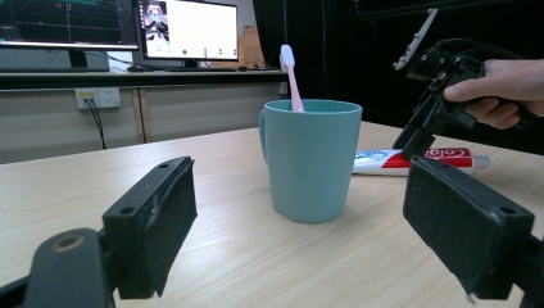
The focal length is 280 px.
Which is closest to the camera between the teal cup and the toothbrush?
teal cup
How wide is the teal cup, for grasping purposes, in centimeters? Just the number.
7.7
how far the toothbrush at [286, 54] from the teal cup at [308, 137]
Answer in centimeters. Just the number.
12.9
